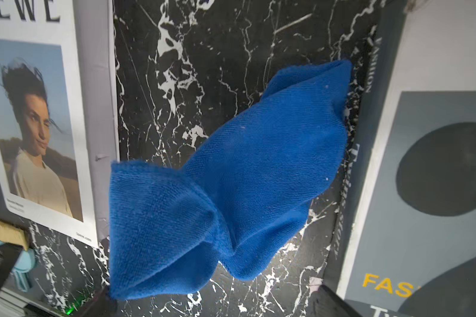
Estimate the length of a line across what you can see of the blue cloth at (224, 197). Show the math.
Actual size ~ 15.2 cm
Edge pixels: (109, 261), (346, 130)
Size in pixels = sqrt((346 - 109)**2 + (261 - 130)**2) = 271 px
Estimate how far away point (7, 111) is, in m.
0.224
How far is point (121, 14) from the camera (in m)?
0.198
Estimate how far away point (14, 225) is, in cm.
37.2
